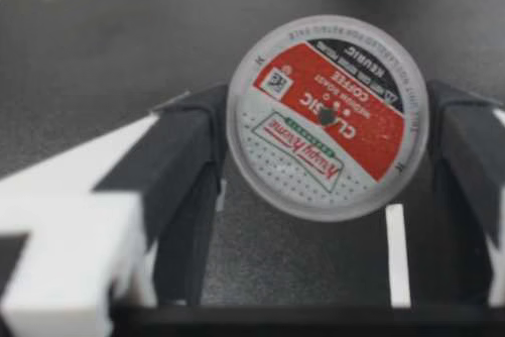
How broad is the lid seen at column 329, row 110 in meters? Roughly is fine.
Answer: 0.04
